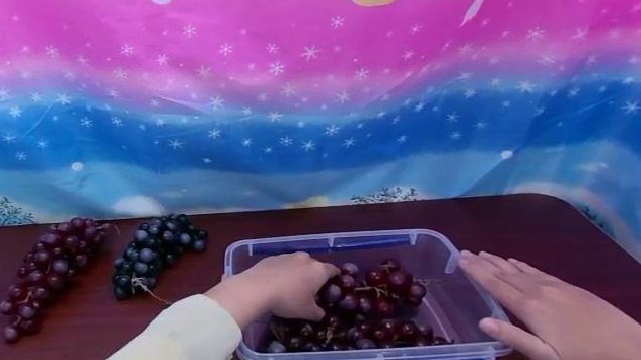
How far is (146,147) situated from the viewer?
0.59 meters

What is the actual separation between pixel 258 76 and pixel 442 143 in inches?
12.73

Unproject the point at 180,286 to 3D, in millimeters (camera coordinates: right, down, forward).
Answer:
(-185, 162, 629)

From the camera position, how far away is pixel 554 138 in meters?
0.79

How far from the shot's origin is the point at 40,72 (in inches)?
20.72

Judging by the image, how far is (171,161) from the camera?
2.022 feet

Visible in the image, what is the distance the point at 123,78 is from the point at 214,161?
18.2 cm

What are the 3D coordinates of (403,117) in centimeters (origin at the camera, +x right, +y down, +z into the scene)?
(10.6, -9.3, 67.9)

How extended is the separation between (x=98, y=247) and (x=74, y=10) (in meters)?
0.35

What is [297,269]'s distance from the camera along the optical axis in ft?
1.63

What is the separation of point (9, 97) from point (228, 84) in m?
0.27

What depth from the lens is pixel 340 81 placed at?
1.872ft

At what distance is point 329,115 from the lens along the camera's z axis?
607 mm

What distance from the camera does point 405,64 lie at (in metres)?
0.58

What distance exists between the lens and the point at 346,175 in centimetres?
72.2

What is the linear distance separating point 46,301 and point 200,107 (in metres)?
0.32

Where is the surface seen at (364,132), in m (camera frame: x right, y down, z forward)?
(0.055, -0.069, 0.654)

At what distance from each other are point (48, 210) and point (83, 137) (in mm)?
148

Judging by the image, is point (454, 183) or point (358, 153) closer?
point (358, 153)
